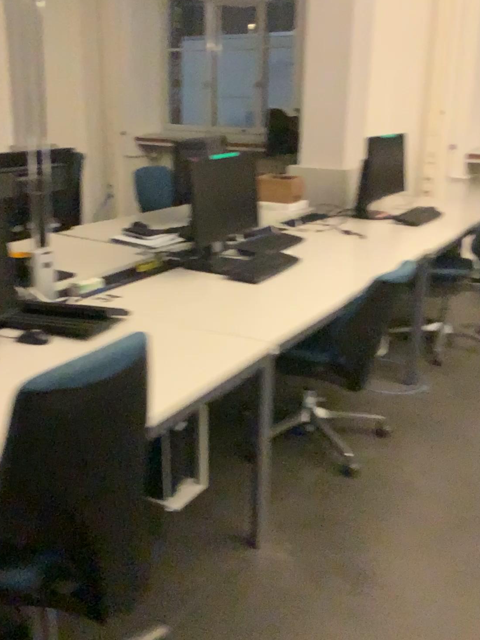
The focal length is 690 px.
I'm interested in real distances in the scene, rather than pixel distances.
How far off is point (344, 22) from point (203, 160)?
2.10 metres

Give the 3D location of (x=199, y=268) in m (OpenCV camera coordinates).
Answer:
(-0.17, -0.22, 2.95)

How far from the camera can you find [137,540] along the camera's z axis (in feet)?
7.69

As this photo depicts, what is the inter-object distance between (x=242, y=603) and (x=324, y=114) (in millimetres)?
3462

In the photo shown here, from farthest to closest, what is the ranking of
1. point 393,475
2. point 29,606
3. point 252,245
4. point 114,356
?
point 252,245, point 393,475, point 29,606, point 114,356

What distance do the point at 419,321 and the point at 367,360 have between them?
0.67m

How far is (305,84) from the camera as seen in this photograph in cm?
465

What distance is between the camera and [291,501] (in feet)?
8.61

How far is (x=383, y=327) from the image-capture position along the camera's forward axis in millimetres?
4199

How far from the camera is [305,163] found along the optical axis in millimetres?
4776

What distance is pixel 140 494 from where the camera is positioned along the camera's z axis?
2.42 m

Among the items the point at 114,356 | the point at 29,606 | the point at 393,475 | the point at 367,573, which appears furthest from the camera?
the point at 393,475

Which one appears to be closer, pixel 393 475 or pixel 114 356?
pixel 114 356

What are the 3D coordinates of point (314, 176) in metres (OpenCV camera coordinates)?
(0.51, -0.97, 4.68)

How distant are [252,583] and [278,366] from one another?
51.0 inches

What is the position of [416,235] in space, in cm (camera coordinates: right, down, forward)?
(93, -45, 367)

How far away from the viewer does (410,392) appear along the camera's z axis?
3.53 m

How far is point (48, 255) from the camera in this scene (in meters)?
3.14

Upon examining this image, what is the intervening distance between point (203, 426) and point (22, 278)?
94 cm

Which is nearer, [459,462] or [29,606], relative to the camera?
[29,606]

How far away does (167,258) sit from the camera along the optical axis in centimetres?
309

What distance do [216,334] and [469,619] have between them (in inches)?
44.0

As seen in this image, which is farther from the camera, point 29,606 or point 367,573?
point 367,573
